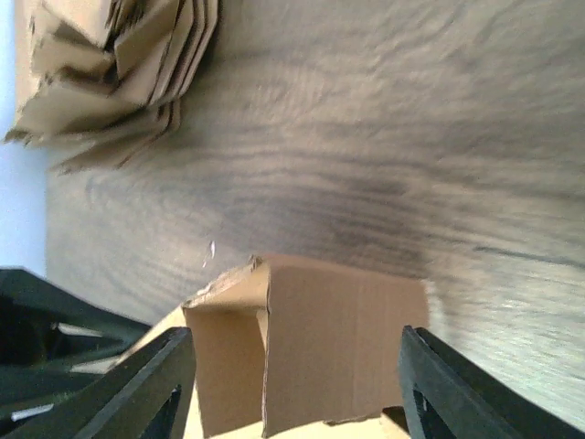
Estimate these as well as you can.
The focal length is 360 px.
### State the distance between the gripper fingertips and the cardboard at (x=297, y=334). Measure in m.
0.013 m.

